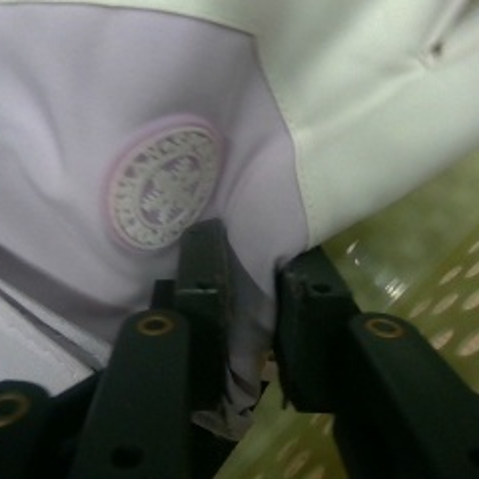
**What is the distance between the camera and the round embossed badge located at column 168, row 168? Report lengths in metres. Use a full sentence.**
Relative to the camera, the round embossed badge located at column 168, row 168 sits at a depth of 0.095m.

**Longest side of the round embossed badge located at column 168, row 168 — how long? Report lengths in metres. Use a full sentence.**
Measured end to end, the round embossed badge located at column 168, row 168 is approximately 0.030m.

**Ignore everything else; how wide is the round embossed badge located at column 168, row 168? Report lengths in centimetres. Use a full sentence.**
Measured across, the round embossed badge located at column 168, row 168 comes to 2.0cm.

